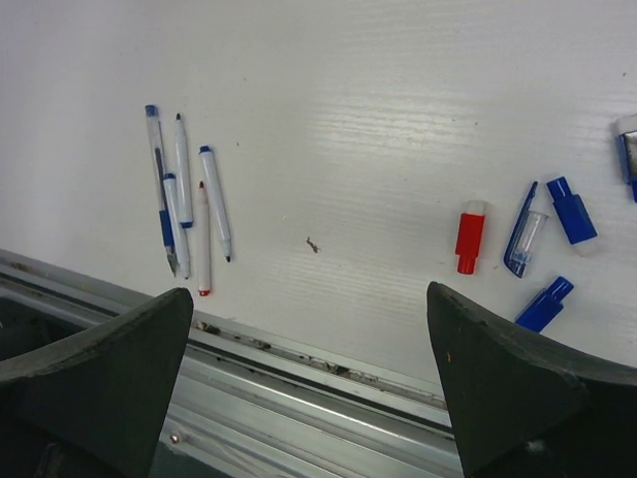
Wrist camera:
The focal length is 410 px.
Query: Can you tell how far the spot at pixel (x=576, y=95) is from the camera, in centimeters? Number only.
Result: 19.9
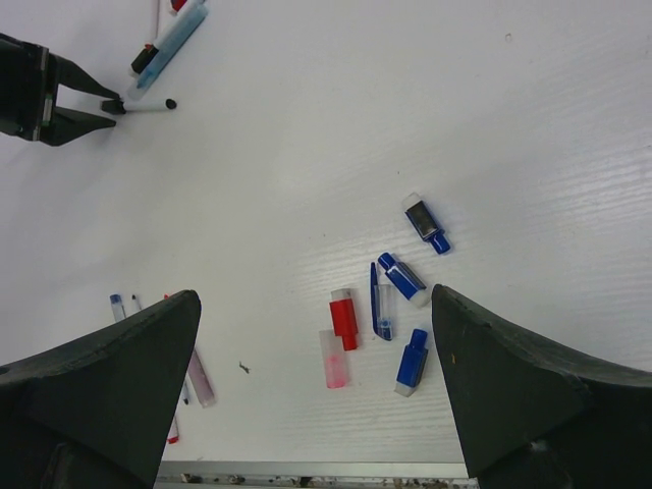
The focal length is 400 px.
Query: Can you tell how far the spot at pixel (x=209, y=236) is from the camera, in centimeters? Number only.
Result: 34.4
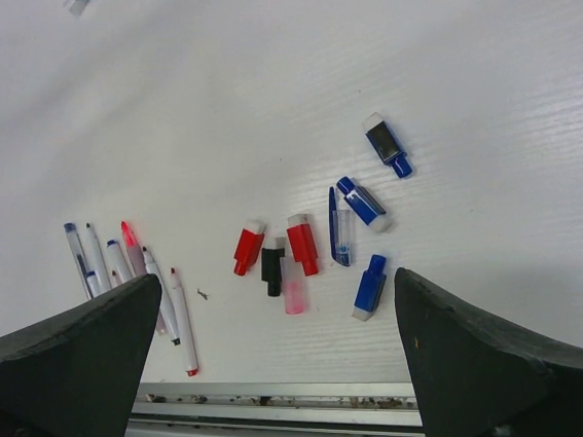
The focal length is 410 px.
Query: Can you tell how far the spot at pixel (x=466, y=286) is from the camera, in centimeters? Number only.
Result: 22.6
